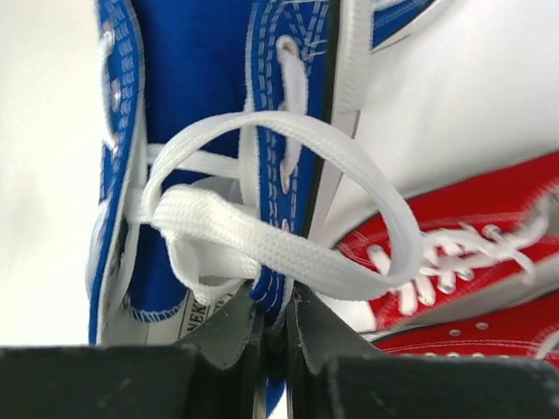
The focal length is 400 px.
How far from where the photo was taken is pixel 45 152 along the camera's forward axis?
386 millimetres

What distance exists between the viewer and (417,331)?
291 millimetres

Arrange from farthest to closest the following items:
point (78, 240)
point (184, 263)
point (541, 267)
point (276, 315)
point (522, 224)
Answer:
point (78, 240), point (541, 267), point (522, 224), point (184, 263), point (276, 315)

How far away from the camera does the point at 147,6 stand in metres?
0.14

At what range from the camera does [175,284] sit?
136mm

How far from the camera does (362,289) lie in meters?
0.10

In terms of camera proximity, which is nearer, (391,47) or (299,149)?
(299,149)

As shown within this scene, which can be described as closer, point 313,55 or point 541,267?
point 313,55

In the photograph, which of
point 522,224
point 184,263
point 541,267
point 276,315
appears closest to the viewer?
point 276,315

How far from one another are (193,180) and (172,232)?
1.9cm

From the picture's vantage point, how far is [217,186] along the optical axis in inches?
4.80

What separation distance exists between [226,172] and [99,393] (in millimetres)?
92

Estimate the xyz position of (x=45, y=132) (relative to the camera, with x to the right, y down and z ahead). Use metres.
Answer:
(-0.226, -0.075, 0.386)

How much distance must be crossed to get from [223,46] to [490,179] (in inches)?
8.80

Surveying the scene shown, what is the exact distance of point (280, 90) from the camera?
0.12 metres

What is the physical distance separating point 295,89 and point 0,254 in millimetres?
400

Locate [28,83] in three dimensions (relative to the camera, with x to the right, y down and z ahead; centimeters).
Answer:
(-24.4, -12.3, 38.9)

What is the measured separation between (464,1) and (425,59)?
0.06 m

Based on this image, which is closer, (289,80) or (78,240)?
(289,80)

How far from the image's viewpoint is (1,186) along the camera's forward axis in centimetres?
39.4

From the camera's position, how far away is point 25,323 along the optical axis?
38.9 cm

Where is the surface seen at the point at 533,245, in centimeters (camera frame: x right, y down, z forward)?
(16.8, 2.4, 25.6)

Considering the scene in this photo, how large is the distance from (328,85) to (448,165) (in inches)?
8.95
